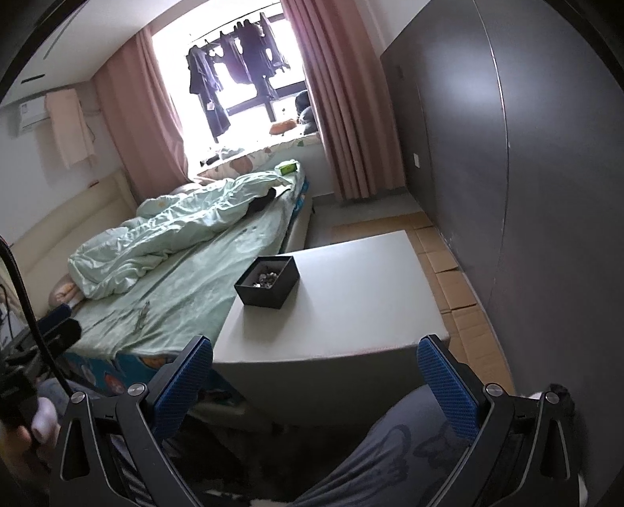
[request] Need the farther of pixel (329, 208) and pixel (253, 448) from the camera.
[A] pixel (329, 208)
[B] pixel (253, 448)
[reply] A
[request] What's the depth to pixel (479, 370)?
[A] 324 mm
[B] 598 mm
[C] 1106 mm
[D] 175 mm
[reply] B
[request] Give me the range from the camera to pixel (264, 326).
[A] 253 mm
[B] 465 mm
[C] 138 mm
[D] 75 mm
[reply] B
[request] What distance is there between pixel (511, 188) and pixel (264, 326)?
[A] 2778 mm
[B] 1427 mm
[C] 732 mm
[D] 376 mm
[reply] C
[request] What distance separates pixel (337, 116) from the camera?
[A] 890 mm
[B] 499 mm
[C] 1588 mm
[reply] C
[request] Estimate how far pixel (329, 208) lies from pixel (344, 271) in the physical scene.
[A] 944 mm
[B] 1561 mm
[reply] B
